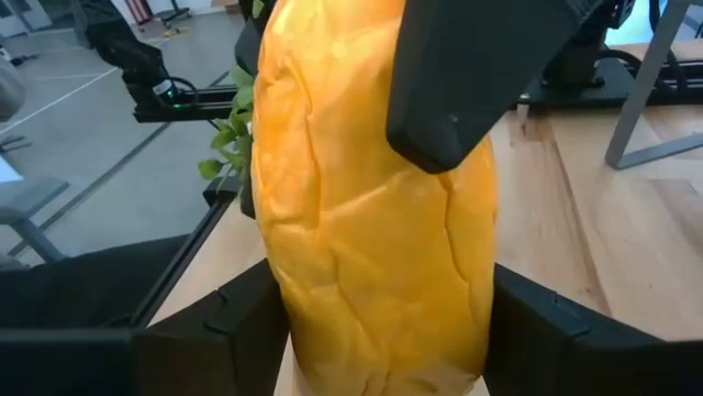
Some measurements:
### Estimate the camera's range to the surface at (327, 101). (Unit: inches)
2.6

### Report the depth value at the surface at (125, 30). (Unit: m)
0.495

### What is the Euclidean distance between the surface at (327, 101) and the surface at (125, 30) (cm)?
57.3

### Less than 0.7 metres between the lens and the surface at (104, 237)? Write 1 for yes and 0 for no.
0

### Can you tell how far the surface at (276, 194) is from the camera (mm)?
74

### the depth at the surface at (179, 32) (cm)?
399.2

